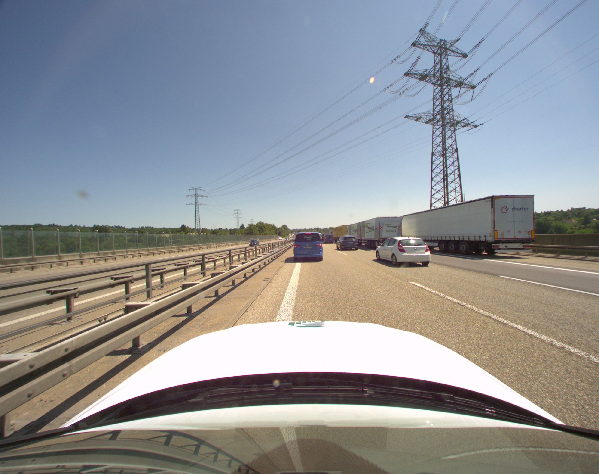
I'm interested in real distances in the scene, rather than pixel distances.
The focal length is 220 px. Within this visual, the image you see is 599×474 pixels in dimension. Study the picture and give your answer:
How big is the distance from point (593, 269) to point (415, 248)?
22.3ft

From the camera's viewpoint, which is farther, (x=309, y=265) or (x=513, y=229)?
(x=513, y=229)

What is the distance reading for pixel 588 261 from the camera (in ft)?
38.4

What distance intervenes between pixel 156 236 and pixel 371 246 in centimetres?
3294

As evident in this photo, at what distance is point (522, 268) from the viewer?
989 cm

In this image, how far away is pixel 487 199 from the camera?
14.9 meters

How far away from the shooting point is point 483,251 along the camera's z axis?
58.9 ft

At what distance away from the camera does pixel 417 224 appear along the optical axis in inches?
950

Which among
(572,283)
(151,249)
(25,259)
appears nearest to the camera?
(572,283)

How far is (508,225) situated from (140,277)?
18.8 meters

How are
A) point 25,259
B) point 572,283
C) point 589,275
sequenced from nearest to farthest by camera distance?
point 572,283, point 589,275, point 25,259

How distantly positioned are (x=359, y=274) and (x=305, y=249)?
5.31m

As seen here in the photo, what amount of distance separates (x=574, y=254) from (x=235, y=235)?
74.3 metres

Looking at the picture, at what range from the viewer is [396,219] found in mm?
24858

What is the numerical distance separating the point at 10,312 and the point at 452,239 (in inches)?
891

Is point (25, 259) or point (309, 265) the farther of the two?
point (25, 259)

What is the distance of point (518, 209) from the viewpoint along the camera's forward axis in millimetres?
13811

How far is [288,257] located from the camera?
55.1ft

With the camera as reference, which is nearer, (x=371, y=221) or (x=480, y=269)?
(x=480, y=269)

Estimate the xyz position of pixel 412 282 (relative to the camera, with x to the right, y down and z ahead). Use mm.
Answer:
(3590, 1509, 7391)

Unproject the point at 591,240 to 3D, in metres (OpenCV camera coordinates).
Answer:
(17.03, 0.27, 13.27)

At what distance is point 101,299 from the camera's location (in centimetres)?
630

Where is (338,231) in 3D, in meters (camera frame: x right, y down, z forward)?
(8.62, -1.08, 54.92)
